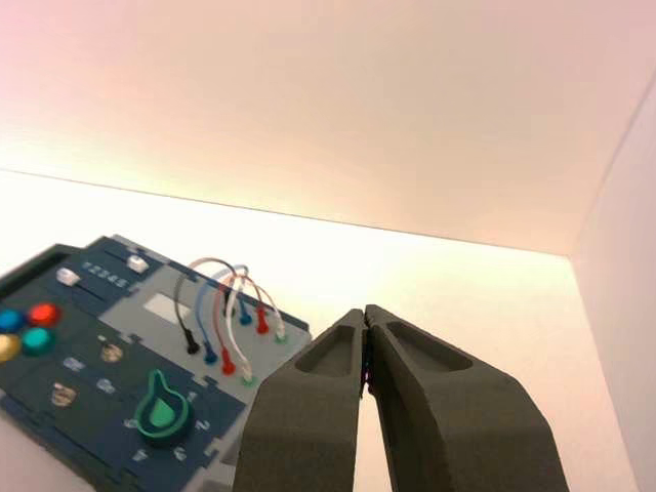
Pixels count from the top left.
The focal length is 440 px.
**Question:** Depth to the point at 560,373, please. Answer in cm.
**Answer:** 52.8 centimeters

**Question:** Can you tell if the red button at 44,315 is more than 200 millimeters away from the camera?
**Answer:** yes

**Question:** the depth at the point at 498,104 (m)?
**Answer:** 0.573 meters

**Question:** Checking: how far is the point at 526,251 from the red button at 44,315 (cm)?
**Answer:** 66.6 centimeters

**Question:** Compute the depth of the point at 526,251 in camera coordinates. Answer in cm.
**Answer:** 69.8 centimeters

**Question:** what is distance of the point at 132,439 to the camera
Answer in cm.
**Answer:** 36.9 centimeters

